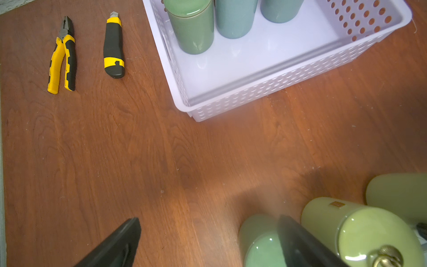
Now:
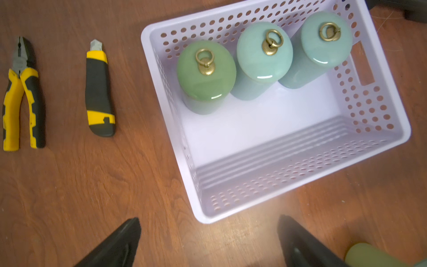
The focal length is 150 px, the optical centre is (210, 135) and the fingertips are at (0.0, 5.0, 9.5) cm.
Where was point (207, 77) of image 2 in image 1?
out of view
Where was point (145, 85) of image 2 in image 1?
[148, 39]
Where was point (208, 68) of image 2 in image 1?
out of view
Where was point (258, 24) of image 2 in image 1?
out of view
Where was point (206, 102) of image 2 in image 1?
[189, 24]
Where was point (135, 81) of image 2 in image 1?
[141, 37]
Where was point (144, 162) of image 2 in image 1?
[145, 97]
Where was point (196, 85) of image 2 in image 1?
[178, 2]
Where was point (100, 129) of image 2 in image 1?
[112, 70]
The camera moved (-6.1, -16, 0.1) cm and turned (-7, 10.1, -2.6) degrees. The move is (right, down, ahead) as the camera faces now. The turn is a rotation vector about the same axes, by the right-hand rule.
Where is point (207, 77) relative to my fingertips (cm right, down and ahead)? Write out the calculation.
In image 1: out of view, so can't triangulate
Depth ≈ 19.1 cm
Right of the camera ≈ -0.4 cm
Down from the camera ≈ -7.0 cm
Offset = (right, down, depth) - fingertips = (-0.4, -7.0, 19.1) - (0.0, 5.0, 9.5) = (-0.4, -12.0, 9.6) cm
Between the fingers? no
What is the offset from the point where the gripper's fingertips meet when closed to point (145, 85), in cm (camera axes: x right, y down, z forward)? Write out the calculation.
In image 1: (148, 39)
Lens distortion: small
With the camera's turn undone = (148, 39) rotated by (7, -10.1, 2.6) degrees = (112, -5)
Disparity in y = -5 - 85 = -90 px
Pixels from centre = -5 - 135 = -140 px
Depth = (focal length · move down - pixels from centre · move ahead) / disparity = (150 · (-16) - (-140) · 0.1) / (-90) = (-2400 - (-14)) / (-90) = -2386 / (-90) = 26.5 cm
Right of the camera ≈ -11.7 cm
Down from the camera ≈ -8.3 cm
Offset = (right, down, depth) - fingertips = (-11.7, -8.3, 26.5) - (0.0, 5.0, 9.5) = (-11.7, -13.3, 17.0) cm
Between the fingers? no
